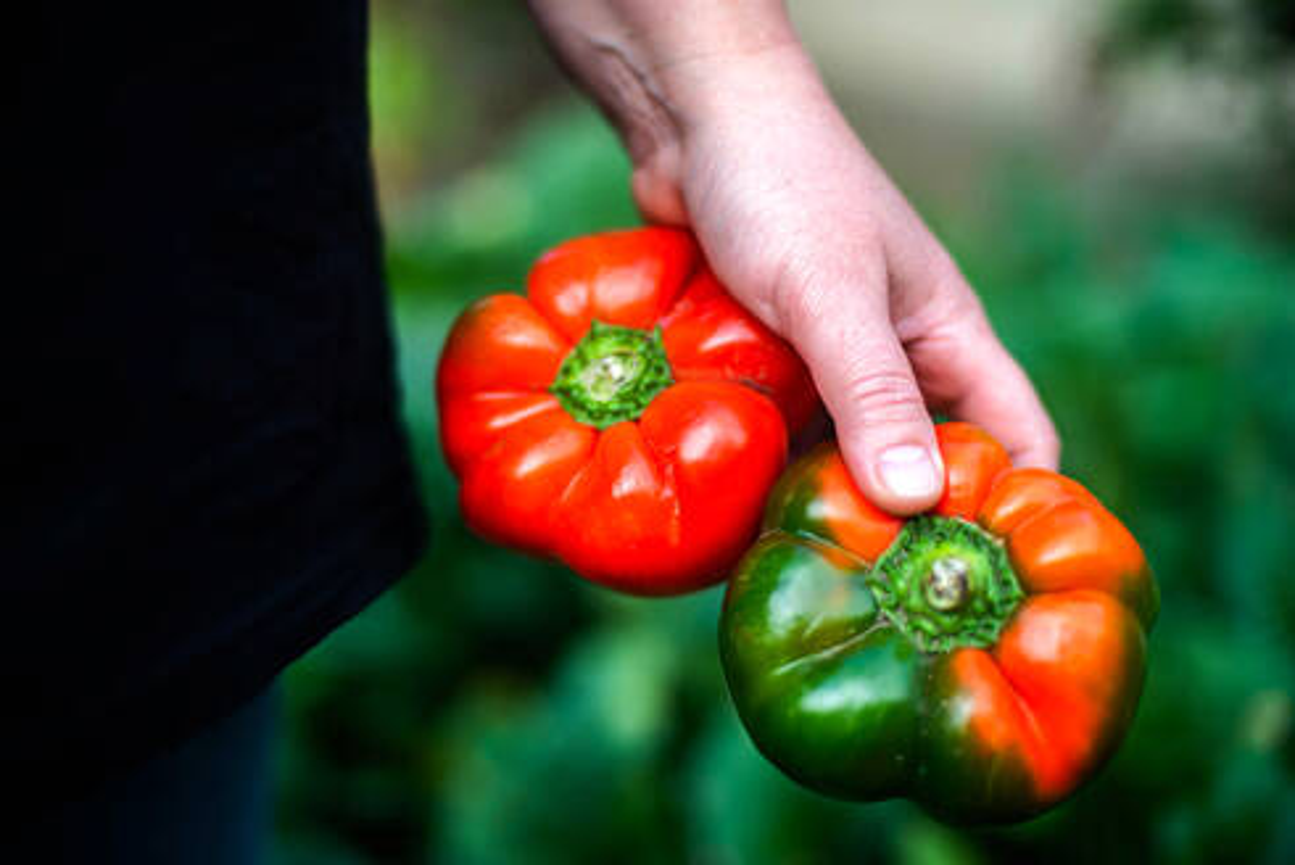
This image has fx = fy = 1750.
1. From this vantage point, how far off is the green stem seen at (945, 584)? Measure in cm.
37.3 centimetres
2. Roughly how far is the red bell pepper seen at (621, 412) from the ripe pepper seen at (937, 636) in the actual scene? Measure in cm.
9.5 centimetres
3. Depth to the pepper stem seen at (613, 375), please. Measure in cm.
42.3 centimetres
4. If I'm looking through this camera, how far away is the ripe pepper seen at (937, 636)? Measure in cm.
37.7 centimetres
5. Quick one: depth of the surface at (1032, 694)? Measure in cm.
37.1 centimetres
